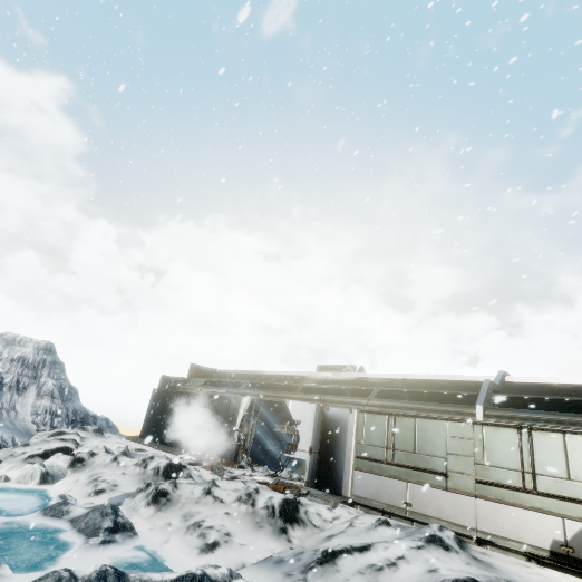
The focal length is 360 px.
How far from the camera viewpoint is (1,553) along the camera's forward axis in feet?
23.8

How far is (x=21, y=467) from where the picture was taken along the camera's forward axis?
1195 centimetres

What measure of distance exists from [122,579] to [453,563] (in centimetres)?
589

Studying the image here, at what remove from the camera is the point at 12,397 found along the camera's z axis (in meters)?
19.2

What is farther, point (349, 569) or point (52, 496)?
point (52, 496)

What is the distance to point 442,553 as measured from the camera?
695cm

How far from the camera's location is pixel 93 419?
2190 cm

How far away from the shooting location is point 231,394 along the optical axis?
1733 centimetres

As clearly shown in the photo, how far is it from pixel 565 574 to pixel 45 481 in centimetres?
1427

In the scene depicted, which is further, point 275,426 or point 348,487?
point 275,426

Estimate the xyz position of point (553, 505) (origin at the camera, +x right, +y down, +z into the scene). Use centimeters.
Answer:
(592, 486, 808)

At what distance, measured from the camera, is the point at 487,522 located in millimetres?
8756

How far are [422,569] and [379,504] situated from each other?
4.33m

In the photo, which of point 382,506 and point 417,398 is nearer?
point 382,506

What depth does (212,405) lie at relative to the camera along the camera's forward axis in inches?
684

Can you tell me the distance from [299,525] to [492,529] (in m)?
4.67

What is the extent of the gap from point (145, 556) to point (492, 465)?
843 cm

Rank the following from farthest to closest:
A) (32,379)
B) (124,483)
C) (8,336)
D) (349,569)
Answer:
(8,336) > (32,379) > (124,483) > (349,569)

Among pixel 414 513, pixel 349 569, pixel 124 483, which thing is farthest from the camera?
pixel 124 483

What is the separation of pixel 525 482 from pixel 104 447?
1423 centimetres

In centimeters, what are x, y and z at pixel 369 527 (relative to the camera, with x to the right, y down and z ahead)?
(184, 556, 840)

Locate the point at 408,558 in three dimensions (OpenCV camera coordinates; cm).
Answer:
(222, 505, 677)

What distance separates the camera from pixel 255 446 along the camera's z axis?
24520 mm
